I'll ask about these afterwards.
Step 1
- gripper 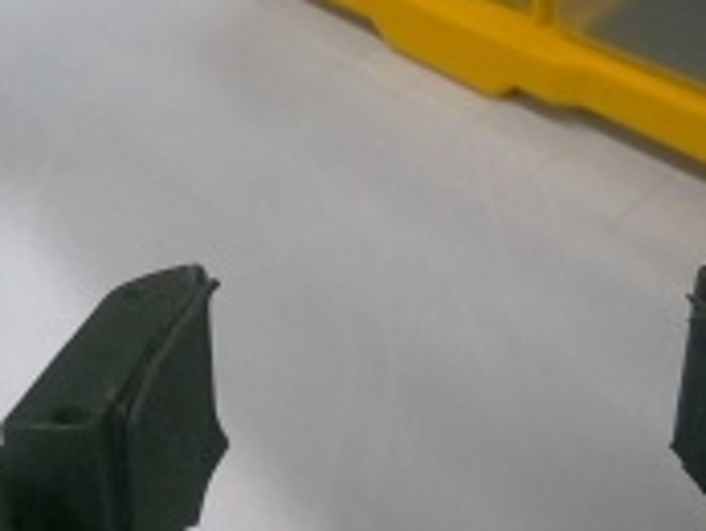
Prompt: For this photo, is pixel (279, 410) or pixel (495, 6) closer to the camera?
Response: Pixel (279, 410), I think.

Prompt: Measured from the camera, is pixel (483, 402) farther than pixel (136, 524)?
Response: yes

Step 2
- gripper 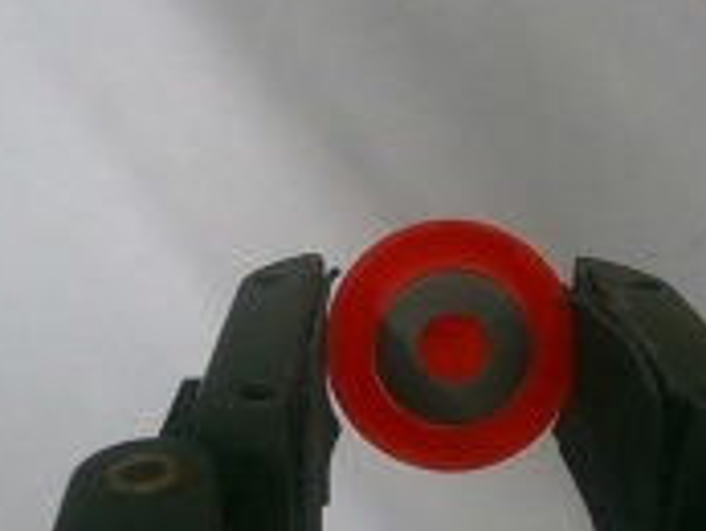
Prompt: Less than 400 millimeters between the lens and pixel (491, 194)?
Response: yes

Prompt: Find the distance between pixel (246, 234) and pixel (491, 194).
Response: Around 64 millimeters, point to point.

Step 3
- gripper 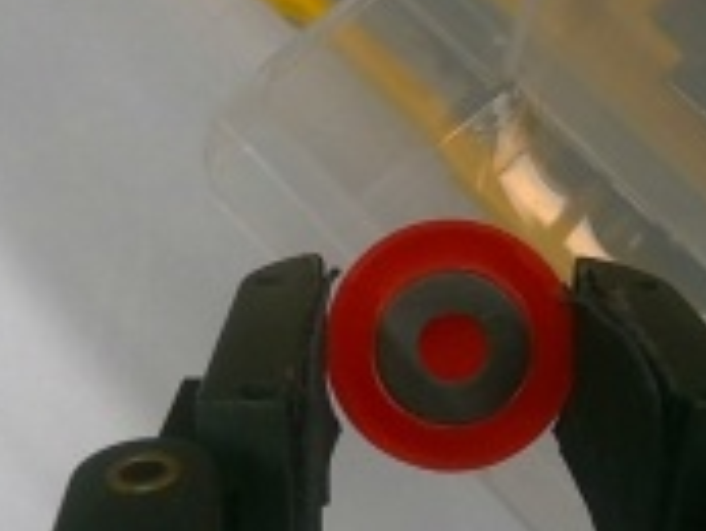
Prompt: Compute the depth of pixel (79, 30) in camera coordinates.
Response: Approximately 360 millimeters.

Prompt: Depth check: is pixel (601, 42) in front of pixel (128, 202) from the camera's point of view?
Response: yes

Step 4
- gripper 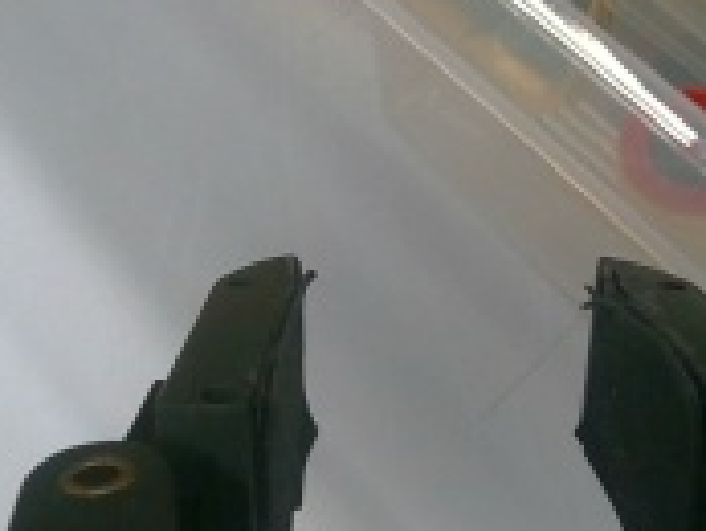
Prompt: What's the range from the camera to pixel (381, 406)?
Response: Roughly 295 millimeters from the viewpoint.

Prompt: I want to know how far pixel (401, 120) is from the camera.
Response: Looks like 337 millimeters.

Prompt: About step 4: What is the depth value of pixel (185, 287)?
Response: It's about 314 millimeters away.

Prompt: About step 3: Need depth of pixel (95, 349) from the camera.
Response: It's about 321 millimeters away.

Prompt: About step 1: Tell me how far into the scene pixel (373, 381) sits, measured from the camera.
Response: Its depth is about 212 millimeters.

